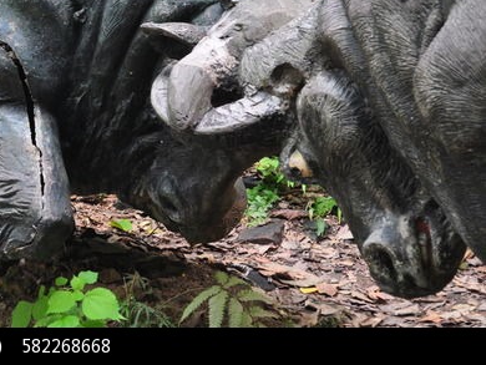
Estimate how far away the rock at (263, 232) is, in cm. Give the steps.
Endpoints: (240, 231), (283, 233)
Actual span ≈ 17.6 cm
Span in the image = √((283 - 240)² + (233 - 231)²) = 43 px
Focal length ≈ 2170 px
Distance from the camera = focal length × actual span / span in the image = 2170 × 17.6 / 43 = 888.2 cm
